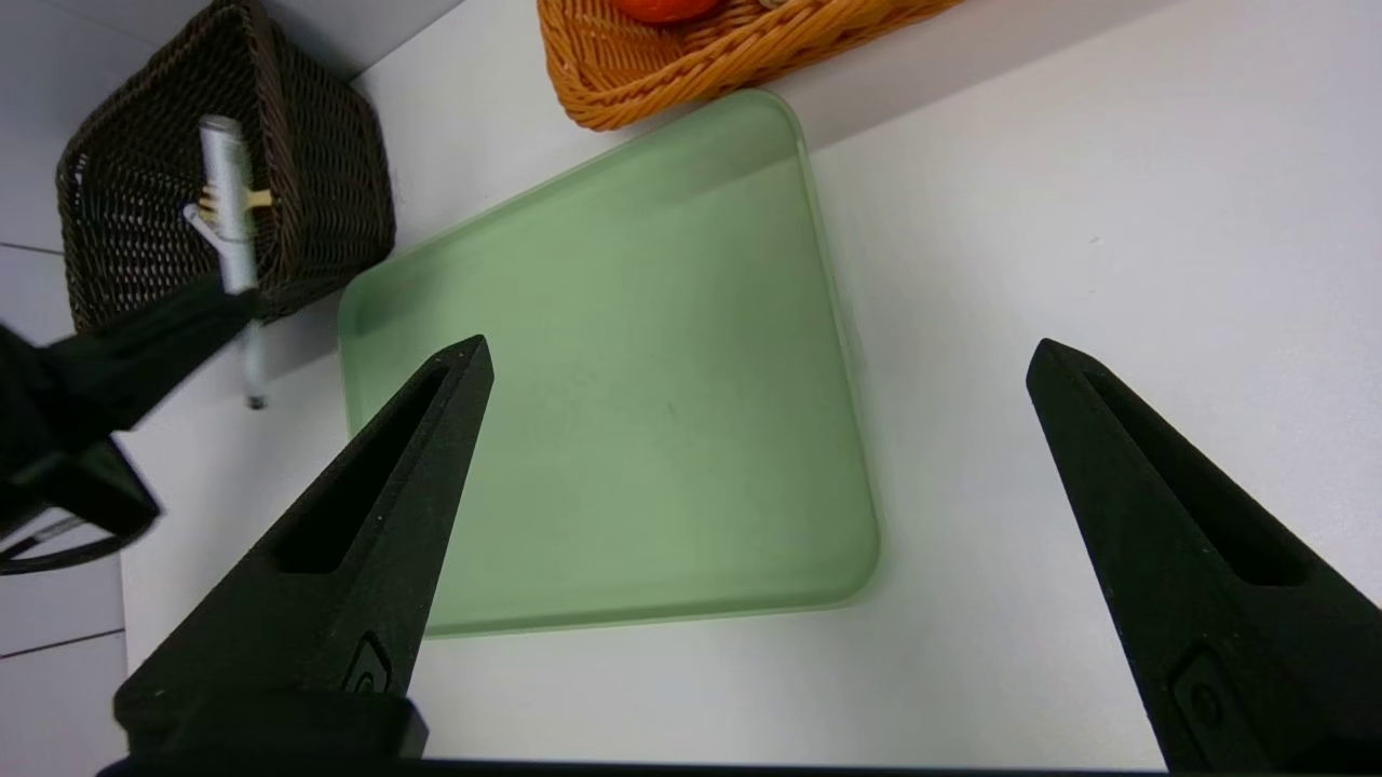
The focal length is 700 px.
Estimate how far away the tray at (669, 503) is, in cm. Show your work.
True span ≈ 27.3 cm
Edges: (557, 178), (640, 619)
Span in the image = √((640 − 557)² + (619 − 178)²) = 449 px
Depth = focal length × true span / span in the image = 700 × 27.3 / 449 = 42.6 cm
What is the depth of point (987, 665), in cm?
31.0
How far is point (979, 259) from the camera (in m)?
0.32
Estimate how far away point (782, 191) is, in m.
0.37
